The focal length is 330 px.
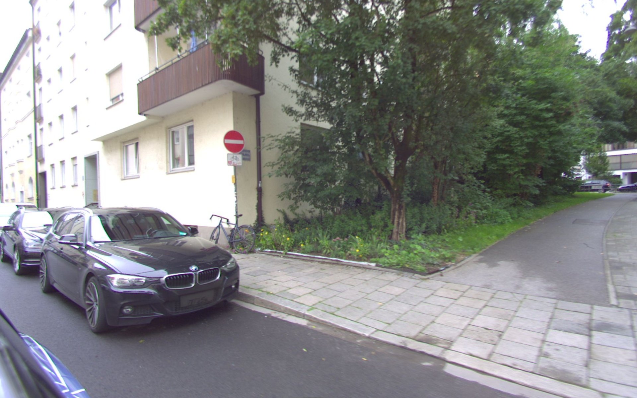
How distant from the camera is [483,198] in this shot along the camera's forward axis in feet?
37.8

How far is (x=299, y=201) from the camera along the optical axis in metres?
10.8

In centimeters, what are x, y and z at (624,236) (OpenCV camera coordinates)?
(811, 99, 864)

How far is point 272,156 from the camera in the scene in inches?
392

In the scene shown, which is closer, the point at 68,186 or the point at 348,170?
the point at 348,170

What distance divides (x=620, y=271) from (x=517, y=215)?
7.45 m

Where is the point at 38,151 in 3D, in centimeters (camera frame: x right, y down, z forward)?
(-1975, -326, 2378)

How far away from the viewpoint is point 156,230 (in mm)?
5980

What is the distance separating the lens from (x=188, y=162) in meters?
10.8

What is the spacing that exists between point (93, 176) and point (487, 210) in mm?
18609

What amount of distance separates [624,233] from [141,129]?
52.8ft

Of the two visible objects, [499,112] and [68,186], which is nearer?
[499,112]

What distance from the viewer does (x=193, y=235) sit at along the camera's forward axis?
5.58 metres

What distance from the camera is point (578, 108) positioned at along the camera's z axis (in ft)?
37.4

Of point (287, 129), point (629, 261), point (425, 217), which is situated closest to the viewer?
point (629, 261)

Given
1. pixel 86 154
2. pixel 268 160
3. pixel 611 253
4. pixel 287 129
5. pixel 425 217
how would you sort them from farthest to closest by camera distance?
pixel 86 154, pixel 287 129, pixel 268 160, pixel 425 217, pixel 611 253

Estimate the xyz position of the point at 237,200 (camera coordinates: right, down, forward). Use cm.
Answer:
(-199, 8, 871)

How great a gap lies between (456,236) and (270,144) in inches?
226

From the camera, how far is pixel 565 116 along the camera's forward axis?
38.7ft

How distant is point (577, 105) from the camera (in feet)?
37.2

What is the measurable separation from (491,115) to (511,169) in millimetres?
4200

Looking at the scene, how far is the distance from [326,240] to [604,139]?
85.5 feet

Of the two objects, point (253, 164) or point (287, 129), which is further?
point (287, 129)
